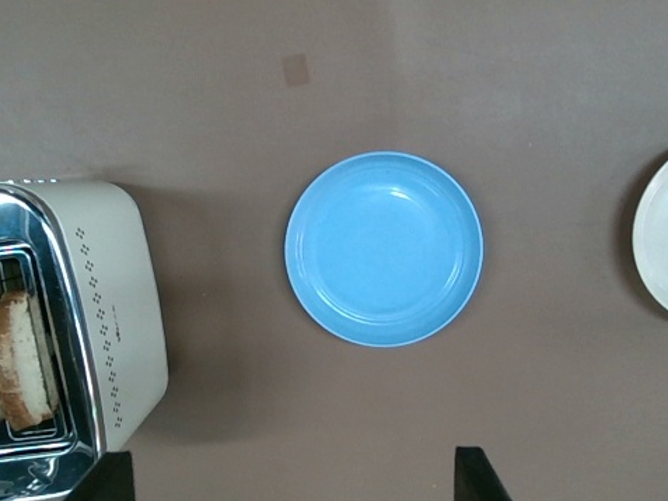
In reality, the plate near (385, 237) is 0.198 m wide.
The segment joining the bread slice near (14, 335) and the toaster near (65, 242) has a length of 0.074 m.
Measured from the camera, the closer of the toaster and the plate near (385, 237) is the toaster.
